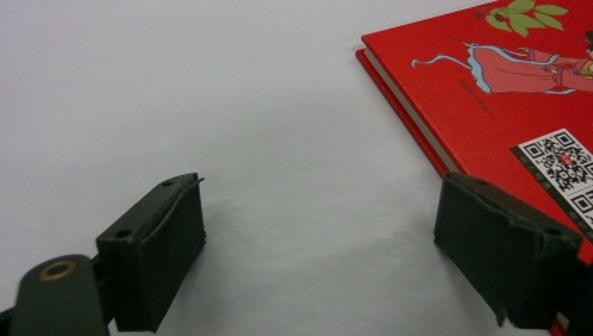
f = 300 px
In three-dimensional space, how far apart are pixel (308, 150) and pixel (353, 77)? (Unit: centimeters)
4.4 centimeters
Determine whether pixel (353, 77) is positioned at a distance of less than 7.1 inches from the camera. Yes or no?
Yes
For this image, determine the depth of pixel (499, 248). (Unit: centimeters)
6.4 centimeters
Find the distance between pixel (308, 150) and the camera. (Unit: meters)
0.117 meters
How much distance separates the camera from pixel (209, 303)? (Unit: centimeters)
9.1 centimeters
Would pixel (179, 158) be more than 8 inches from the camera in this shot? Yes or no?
No
